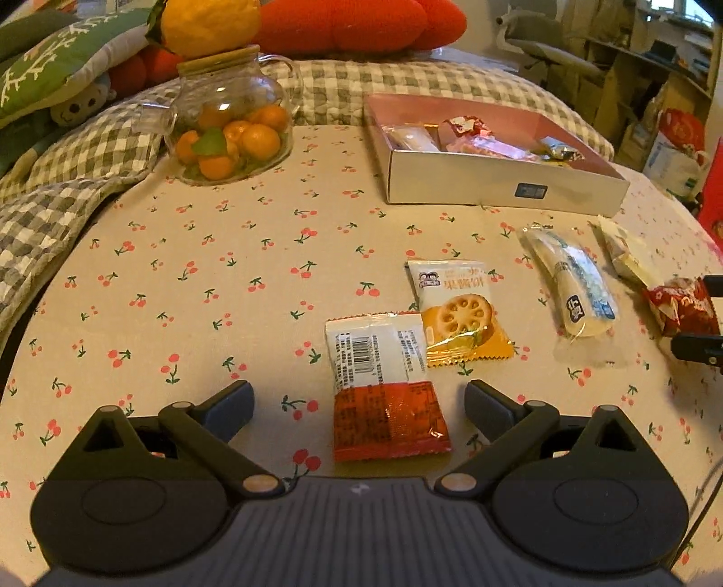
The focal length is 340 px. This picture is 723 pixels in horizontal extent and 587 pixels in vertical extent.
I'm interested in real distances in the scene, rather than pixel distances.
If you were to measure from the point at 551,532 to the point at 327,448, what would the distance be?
0.360 feet

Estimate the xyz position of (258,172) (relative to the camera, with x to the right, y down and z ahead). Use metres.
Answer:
(-0.097, -0.131, 0.300)

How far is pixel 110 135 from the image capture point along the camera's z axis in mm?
273

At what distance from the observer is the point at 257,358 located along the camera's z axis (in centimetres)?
16.7

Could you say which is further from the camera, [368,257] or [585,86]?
[585,86]

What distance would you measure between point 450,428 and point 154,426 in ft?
0.40

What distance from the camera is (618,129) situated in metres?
1.54

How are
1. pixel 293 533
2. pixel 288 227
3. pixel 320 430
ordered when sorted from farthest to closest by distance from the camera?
1. pixel 288 227
2. pixel 320 430
3. pixel 293 533

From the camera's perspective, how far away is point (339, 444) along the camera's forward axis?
128 millimetres

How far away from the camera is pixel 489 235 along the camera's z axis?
0.782 feet

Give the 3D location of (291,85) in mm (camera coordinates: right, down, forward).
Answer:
(-84, -279, 353)

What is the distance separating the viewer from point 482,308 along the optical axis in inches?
6.79

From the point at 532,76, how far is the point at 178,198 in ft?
7.34

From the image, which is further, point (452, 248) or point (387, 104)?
point (387, 104)

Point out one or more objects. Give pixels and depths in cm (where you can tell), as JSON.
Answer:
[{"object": "red-and-white snack packet", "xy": [384, 393], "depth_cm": 14.4}, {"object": "checked blanket", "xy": [54, 190]}, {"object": "orange cracker packet", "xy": [457, 312], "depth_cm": 17.2}]

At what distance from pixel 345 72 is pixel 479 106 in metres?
0.18

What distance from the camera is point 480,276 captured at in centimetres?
18.6

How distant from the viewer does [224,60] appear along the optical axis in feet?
0.72
